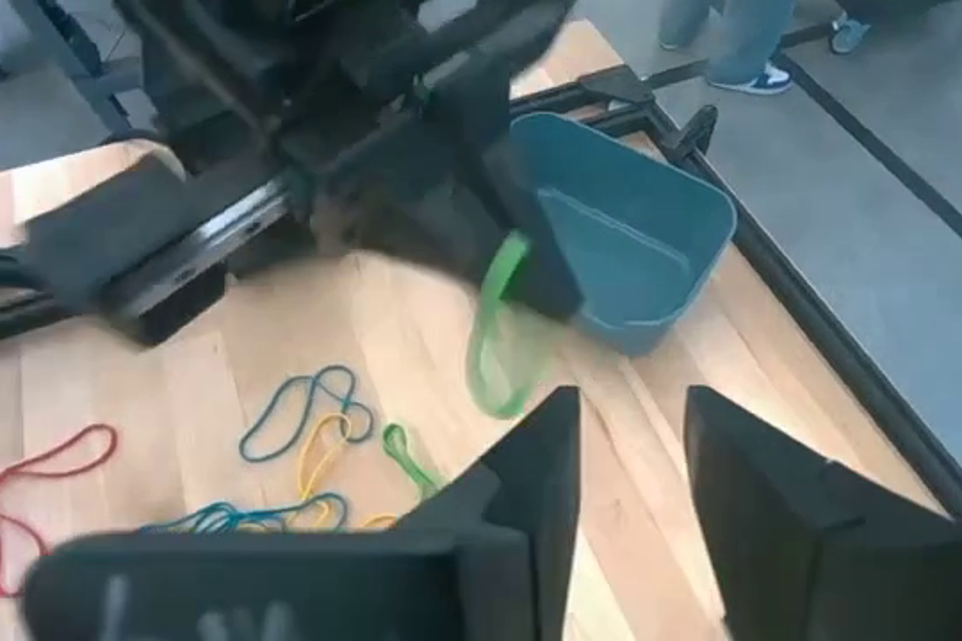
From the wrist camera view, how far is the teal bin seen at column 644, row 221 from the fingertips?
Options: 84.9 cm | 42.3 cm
42.3 cm
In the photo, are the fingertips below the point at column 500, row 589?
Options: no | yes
no
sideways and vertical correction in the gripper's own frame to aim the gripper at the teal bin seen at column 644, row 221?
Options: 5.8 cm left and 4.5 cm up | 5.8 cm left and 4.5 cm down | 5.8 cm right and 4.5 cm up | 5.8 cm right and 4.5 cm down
5.8 cm right and 4.5 cm down
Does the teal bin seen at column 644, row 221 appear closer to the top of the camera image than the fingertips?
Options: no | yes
yes
